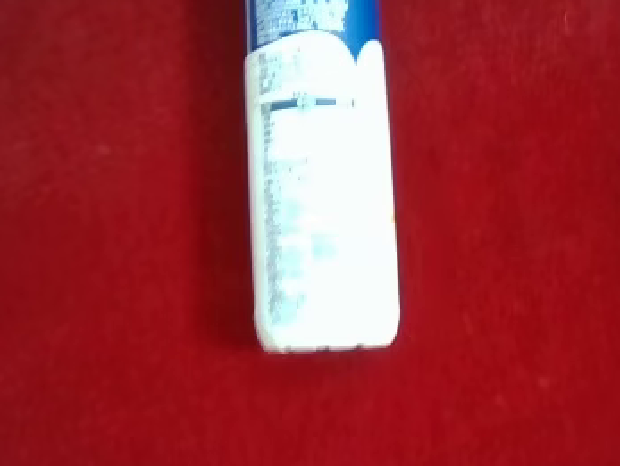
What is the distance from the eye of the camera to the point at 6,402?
1.307 ft

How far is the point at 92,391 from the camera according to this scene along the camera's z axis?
1.309 feet

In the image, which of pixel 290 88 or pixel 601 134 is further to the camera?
pixel 601 134

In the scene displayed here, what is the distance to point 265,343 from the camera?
36.8 centimetres

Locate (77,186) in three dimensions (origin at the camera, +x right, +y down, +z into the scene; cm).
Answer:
(-8.5, -1.7, 40.5)

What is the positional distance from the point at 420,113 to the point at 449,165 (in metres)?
0.022

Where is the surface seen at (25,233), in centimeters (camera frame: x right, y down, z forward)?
(-10.3, 0.0, 40.3)

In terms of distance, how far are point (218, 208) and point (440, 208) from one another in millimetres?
82

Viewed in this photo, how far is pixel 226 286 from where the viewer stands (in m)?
0.403

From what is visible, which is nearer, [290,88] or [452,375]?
[290,88]

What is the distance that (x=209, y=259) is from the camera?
403mm

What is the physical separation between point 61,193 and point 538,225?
17.7 cm

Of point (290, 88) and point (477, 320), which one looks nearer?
point (290, 88)

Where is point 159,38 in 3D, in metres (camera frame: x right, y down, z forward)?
(-0.055, -0.071, 0.409)

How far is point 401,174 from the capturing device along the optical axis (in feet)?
1.335

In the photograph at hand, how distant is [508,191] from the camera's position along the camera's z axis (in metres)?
0.407

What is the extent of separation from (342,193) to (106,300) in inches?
4.05

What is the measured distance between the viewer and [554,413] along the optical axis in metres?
0.400

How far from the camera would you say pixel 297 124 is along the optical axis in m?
0.361

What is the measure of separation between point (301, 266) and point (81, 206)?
9.6 centimetres

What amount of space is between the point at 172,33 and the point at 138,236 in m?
0.076
